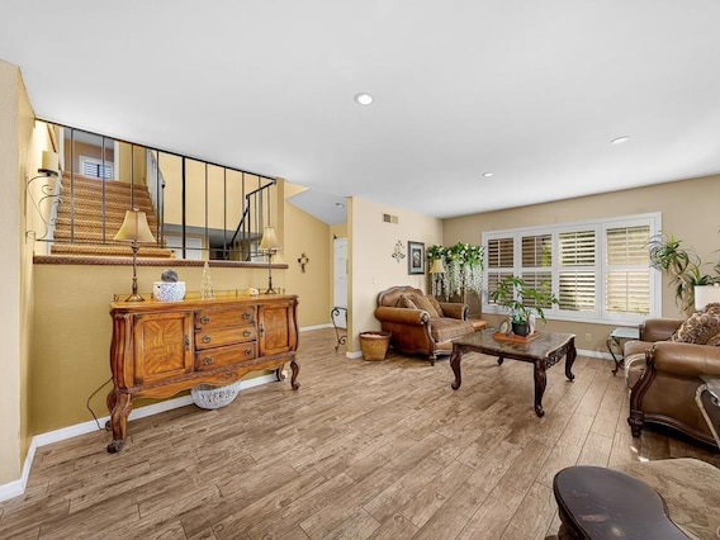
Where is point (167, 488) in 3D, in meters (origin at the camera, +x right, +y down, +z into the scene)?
(-1.13, 1.29, 1.83)

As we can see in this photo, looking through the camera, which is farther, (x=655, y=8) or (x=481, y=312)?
(x=481, y=312)

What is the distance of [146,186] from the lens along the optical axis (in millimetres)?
5643

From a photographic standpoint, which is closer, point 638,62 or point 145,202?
point 638,62

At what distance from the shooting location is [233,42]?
1.65 metres

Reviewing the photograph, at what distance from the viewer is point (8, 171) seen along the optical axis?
1.88 metres

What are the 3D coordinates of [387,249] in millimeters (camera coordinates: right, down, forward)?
(487, -360, 5163)

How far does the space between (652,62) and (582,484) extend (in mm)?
2287

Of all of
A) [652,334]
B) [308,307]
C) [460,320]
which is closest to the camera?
[652,334]

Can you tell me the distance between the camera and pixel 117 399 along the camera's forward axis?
229 centimetres

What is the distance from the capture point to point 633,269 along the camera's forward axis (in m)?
4.14

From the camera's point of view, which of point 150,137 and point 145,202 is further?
point 145,202

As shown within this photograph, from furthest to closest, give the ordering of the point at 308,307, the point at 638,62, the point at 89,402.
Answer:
the point at 308,307 > the point at 89,402 > the point at 638,62

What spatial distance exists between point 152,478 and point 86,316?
1477mm

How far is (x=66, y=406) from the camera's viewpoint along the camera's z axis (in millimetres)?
2473

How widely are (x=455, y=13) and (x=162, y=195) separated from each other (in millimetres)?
5178

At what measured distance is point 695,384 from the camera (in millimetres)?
2026

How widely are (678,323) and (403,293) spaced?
3390 millimetres

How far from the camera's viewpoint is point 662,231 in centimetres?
388

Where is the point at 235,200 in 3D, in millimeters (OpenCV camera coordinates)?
(-2412, -1346, 5972)

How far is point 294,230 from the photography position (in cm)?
683

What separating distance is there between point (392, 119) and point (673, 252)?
13.3 ft

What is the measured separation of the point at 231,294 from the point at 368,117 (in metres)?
2.24
